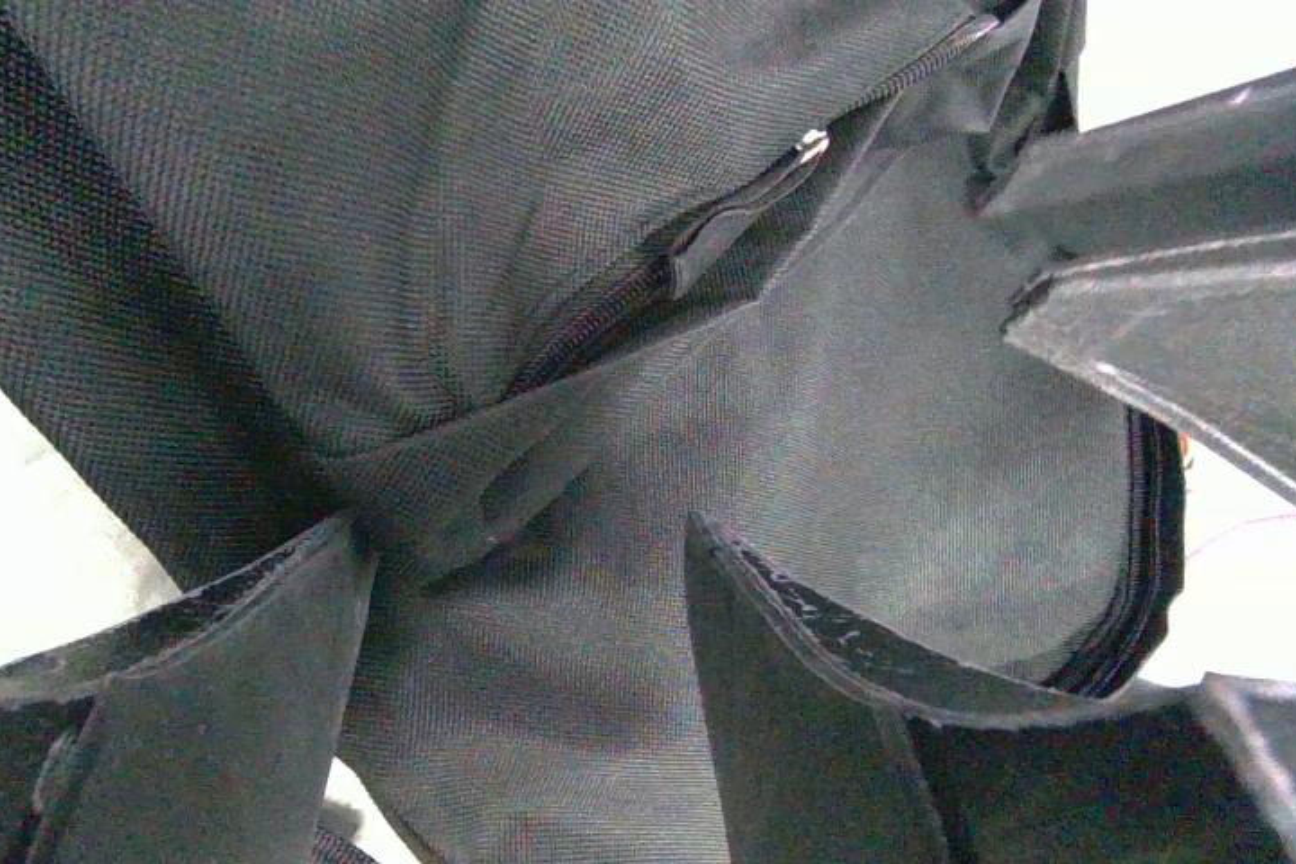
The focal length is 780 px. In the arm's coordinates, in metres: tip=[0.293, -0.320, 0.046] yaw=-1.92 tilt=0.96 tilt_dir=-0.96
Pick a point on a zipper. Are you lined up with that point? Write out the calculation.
Zipper: pixel (661, 279)
Where the gripper would land, going straight down: (493, 517)
Gap right in the picture ≈ 0.033 m
Gap up in the picture ≈ 0.047 m
Picture right, in the arm's axes = (cos(yaw), sin(yaw)) = (cos(-1.92), sin(-1.92)) = (-0.342, -0.940)
Picture up, in the arm's axes = (-sin(yaw), cos(yaw)) = (0.940, -0.342)
Move = gap right × picture right + gap up × picture up = 0.033 × (-0.342, -0.940) + 0.047 × (0.940, -0.342) = (0.033, -0.047) m
Target = tip + move = (0.293, -0.320) + (0.033, -0.047) = (0.326, -0.367) m
Length of the move = √(0.033² + (-0.047)²) = 0.057 m
Lined up (within 0.02 m)? 0.057 ≥ 0.02, so no
